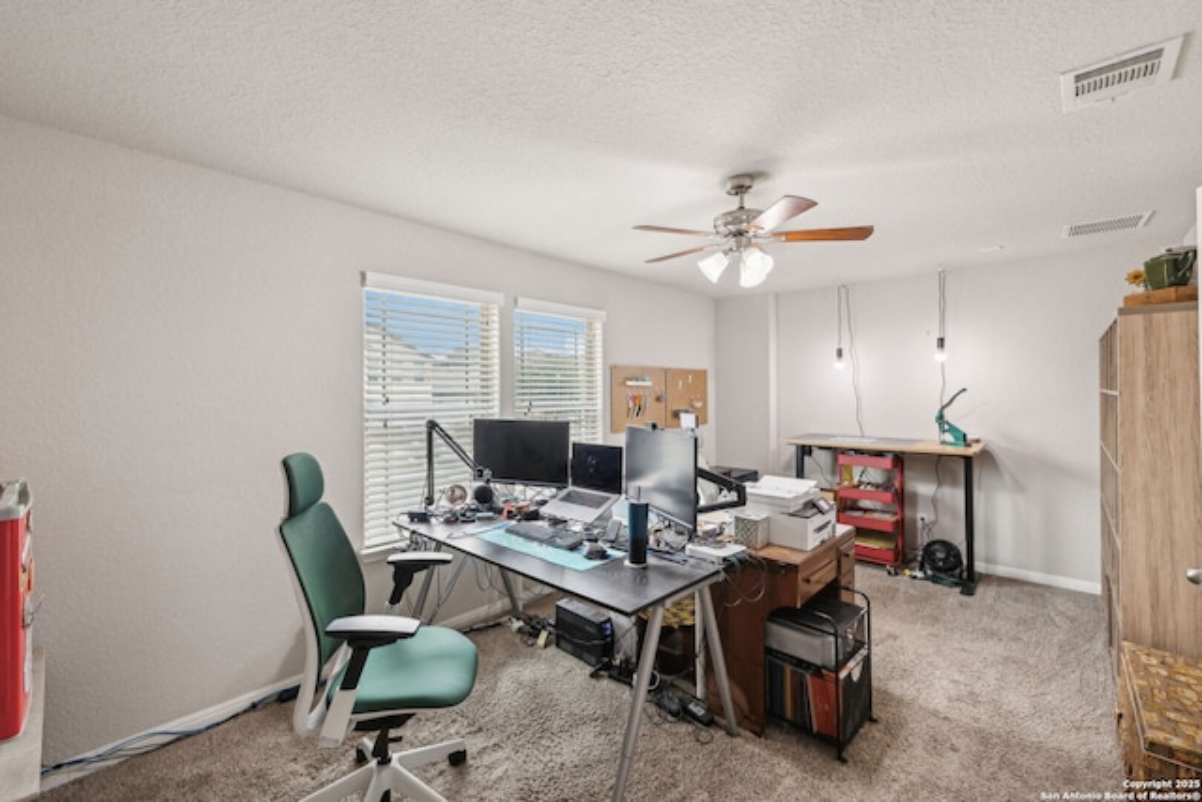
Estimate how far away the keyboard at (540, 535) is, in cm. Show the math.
Edges: (511, 524), (583, 543)
True size ≈ 36.1 cm
Apparent size = √((583 − 511)² + (543 − 524)²) = 74 px
Focal length ≈ 510 px
Distance = focal length × true size / apparent size = 510 × 36.1 / 74 = 248.8 cm
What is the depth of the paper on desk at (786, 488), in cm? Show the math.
Edges: (747, 484), (817, 490)
True size ≈ 33.0 cm
Apparent size = √((817 − 747)² + (490 − 484)²) = 70 px
Distance = focal length × true size / apparent size = 510 × 33.0 / 70 = 240.4 cm
